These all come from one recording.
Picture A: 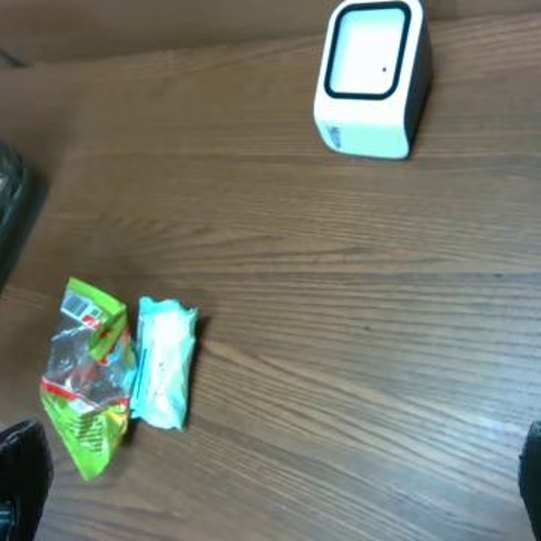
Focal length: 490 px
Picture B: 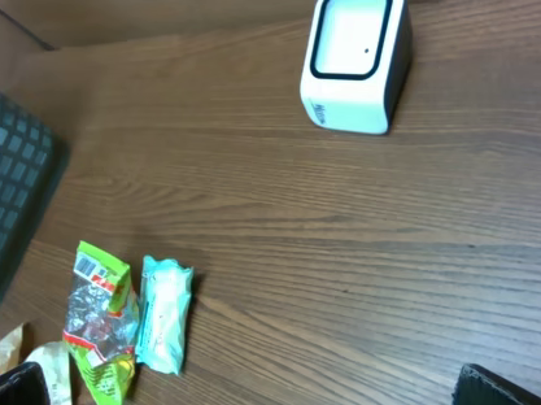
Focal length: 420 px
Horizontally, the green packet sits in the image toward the left.
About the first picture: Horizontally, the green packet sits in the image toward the left.
